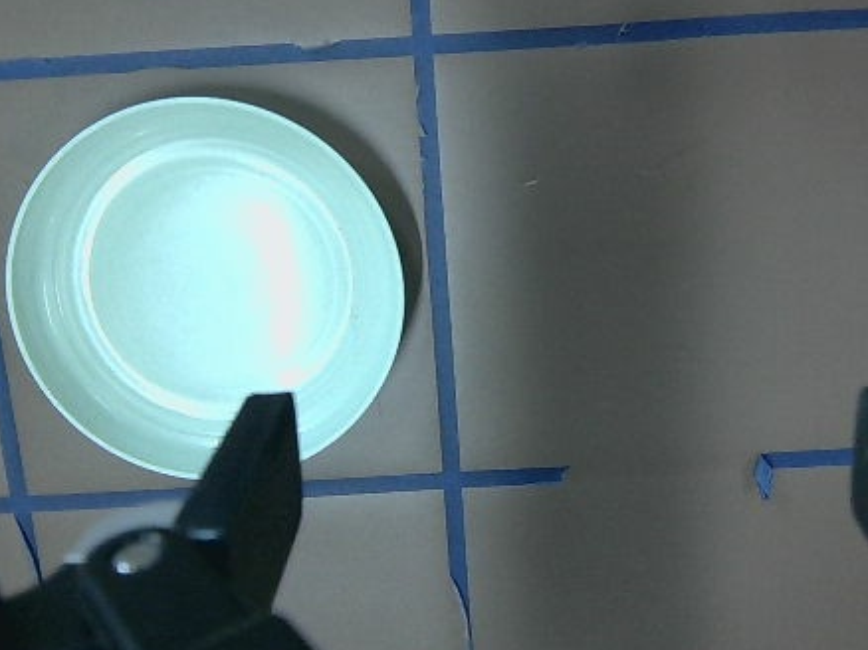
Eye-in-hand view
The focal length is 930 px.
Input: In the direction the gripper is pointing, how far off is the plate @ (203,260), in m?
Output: Approximately 0.311 m.
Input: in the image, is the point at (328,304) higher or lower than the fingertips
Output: Higher.
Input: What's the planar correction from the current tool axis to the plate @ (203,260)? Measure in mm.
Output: Left by 176 mm, down by 62 mm.
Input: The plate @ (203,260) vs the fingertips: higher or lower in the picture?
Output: Higher.
